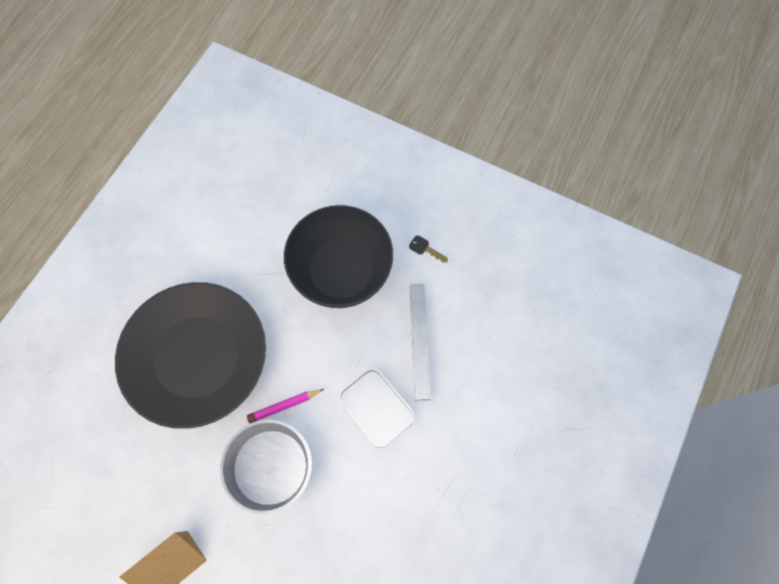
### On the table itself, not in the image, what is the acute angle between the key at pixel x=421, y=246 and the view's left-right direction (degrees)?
33°

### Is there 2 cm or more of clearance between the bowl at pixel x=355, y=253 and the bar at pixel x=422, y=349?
yes

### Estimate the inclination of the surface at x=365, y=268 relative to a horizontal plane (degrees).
0°

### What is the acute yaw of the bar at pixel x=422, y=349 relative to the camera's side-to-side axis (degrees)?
88°

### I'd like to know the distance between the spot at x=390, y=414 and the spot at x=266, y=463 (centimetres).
14 cm

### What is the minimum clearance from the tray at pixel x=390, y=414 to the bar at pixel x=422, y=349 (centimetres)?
1 cm

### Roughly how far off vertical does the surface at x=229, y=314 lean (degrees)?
59°

